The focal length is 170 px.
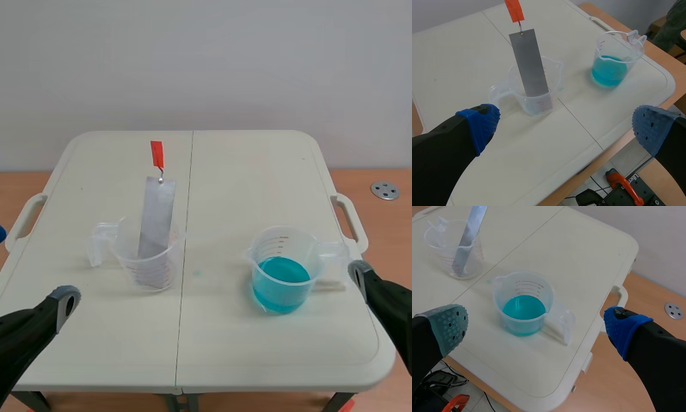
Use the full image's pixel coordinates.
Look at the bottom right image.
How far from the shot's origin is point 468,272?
343mm

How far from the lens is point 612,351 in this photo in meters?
0.546

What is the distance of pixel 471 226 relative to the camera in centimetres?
31.5

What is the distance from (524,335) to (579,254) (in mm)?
267

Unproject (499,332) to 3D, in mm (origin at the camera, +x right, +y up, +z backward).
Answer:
(-98, -46, -315)

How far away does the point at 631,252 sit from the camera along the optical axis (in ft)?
1.579

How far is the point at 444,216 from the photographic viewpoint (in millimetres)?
448

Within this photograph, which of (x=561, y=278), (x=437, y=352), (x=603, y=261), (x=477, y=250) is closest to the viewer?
(x=437, y=352)

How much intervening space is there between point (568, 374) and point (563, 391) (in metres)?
0.029

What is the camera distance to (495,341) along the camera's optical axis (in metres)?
0.305

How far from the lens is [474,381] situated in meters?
0.276

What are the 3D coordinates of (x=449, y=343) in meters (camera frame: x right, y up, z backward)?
(-0.058, -0.020, -0.095)

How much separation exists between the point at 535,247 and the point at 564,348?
0.273m

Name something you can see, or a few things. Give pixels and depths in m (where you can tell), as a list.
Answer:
- blue beaker (524,307)
- plate (470,236): 0.322 m

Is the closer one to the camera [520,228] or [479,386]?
[479,386]

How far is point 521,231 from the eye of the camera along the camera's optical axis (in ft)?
1.521

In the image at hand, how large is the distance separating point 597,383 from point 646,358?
468 millimetres

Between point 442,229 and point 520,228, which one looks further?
point 520,228
